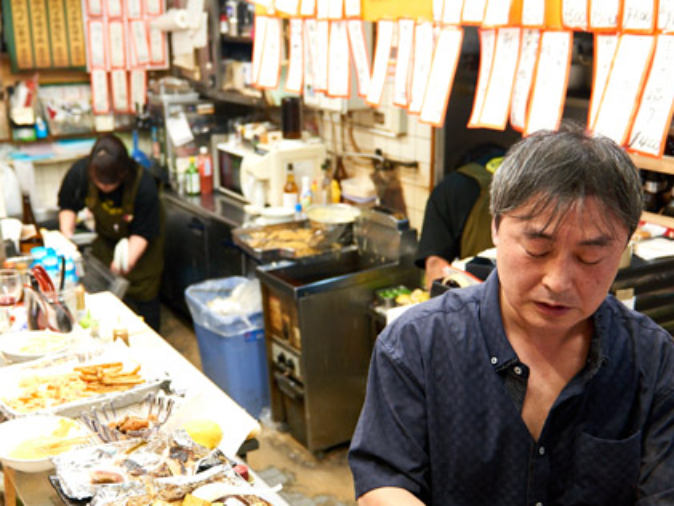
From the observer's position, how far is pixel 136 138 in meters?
7.31

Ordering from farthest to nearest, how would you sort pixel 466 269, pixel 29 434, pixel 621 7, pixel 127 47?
pixel 127 47
pixel 466 269
pixel 621 7
pixel 29 434

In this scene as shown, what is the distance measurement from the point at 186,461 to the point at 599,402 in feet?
3.03

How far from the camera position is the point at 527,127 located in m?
3.29

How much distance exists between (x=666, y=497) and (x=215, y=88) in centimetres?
556

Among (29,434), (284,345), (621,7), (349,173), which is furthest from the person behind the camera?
(349,173)

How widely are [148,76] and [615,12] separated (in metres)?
5.34

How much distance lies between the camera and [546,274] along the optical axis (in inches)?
64.8

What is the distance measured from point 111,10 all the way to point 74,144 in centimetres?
118

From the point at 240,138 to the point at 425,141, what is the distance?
1.61 metres

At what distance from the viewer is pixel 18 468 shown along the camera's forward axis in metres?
1.90

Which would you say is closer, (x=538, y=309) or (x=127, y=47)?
(x=538, y=309)

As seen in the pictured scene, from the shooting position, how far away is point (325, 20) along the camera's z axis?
446 centimetres

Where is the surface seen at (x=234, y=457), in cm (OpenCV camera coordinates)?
(-26, 51, 208)

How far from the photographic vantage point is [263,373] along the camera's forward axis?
5272mm

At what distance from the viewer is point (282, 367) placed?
4928mm

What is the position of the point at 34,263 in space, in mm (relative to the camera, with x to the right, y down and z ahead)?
(-1215, 42, 3302)

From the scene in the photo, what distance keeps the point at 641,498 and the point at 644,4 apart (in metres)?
1.71

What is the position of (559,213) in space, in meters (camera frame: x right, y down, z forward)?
(0.41, -0.07, 1.60)

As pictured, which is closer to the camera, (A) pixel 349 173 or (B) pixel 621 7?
(B) pixel 621 7

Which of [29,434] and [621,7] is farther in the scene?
[621,7]

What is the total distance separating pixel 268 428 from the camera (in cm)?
521

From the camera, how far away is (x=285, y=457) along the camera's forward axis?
16.1ft
